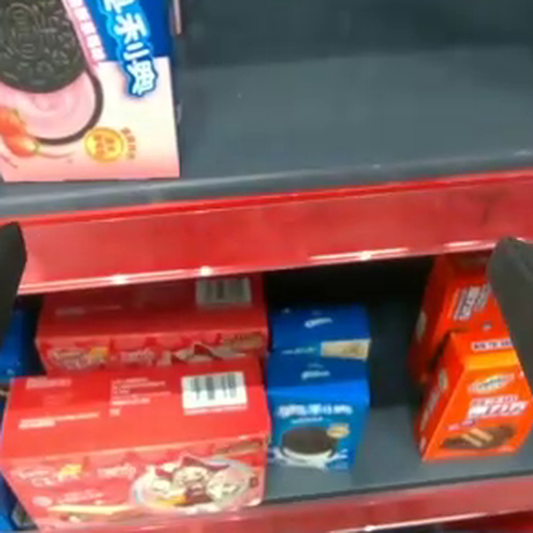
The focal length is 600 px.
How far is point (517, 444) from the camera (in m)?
0.631
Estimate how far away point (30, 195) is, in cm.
32.6
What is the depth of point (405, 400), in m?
0.690
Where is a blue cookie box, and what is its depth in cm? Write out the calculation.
Pixel: (325, 332)
Edges: (271, 333), (369, 333)
Size in the image = 369 − 271 = 98 px
Real size ≈ 9.8 cm
Distance from the camera = focal length × real size / size in the image = 600 × 9.8 / 98 = 60.0 cm
